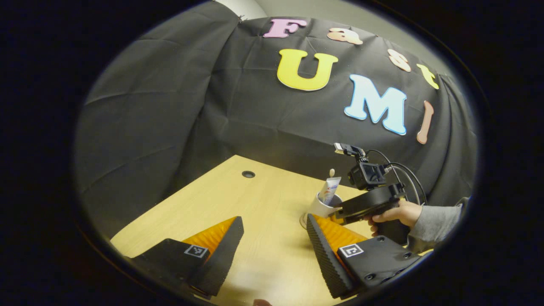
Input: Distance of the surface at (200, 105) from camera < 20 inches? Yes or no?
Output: No.
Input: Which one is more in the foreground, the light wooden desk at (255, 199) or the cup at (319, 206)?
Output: The cup is nearer.
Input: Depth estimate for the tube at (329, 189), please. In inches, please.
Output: Its depth is about 12.4 inches.
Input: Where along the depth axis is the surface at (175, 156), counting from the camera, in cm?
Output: 69.8 centimetres from the camera.
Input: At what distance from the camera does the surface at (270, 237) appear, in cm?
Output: Looks like 28.2 centimetres.
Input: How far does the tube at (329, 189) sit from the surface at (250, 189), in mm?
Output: I'd say 294 millimetres.
